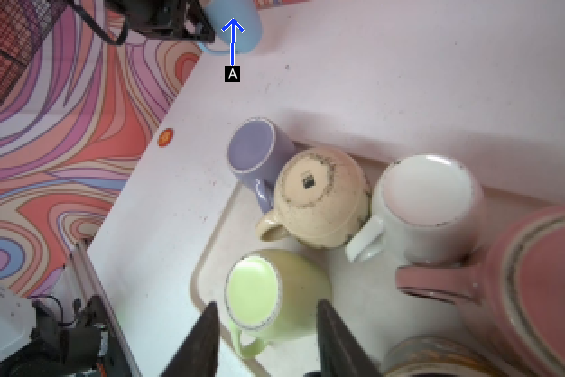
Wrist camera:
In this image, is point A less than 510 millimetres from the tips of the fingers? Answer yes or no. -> yes
